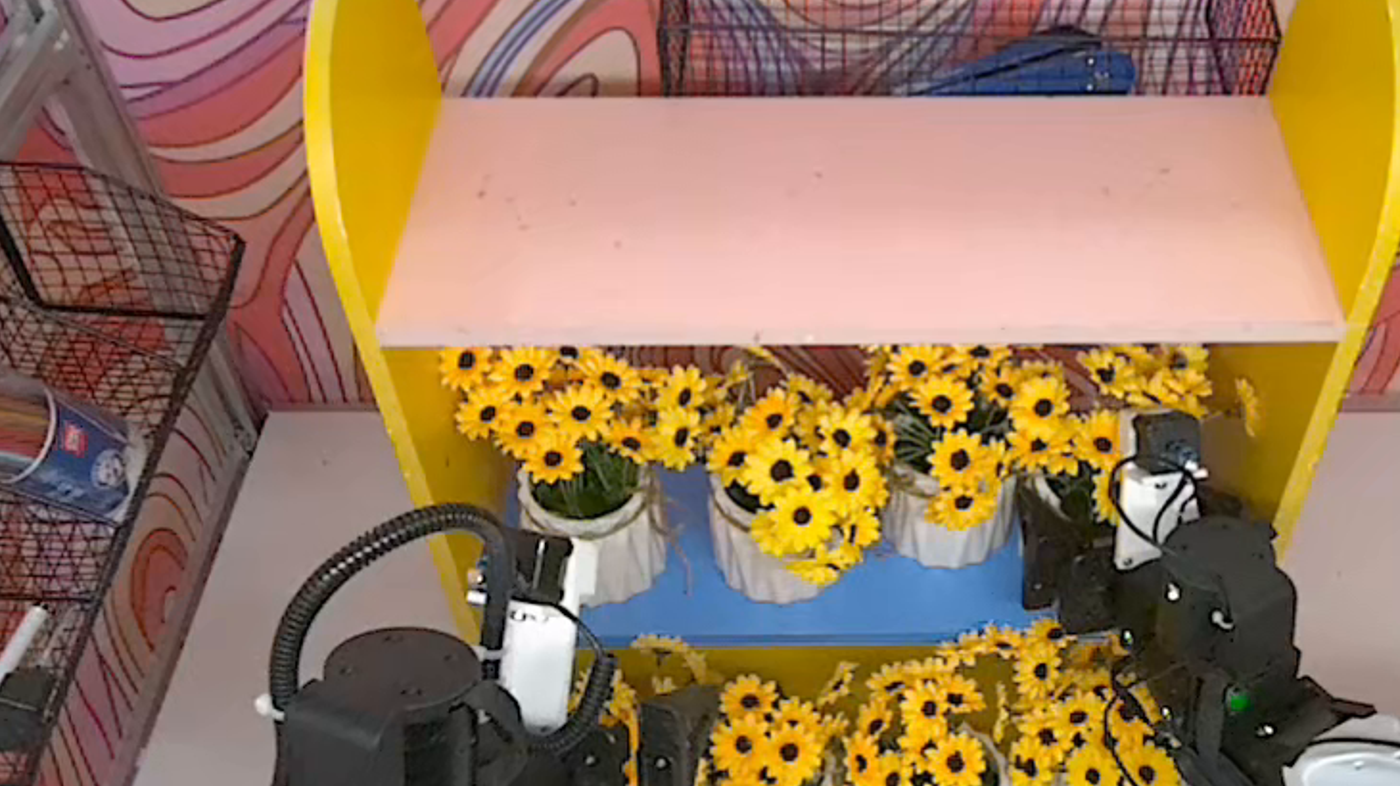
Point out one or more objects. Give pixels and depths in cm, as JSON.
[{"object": "yellow wooden shelf unit", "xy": [712, 372], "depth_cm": 90.4}, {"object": "blue object in back basket", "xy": [1063, 64], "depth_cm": 90.3}]
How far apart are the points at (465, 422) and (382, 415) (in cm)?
9.2
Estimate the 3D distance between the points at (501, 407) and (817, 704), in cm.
26.3
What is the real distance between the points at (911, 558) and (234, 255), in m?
0.469
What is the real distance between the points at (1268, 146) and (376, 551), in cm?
55.6
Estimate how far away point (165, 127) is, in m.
1.028
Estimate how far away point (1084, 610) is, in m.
0.836
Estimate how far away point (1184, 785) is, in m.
0.719
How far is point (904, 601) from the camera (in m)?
0.931
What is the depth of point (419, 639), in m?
0.547
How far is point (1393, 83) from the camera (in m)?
0.644
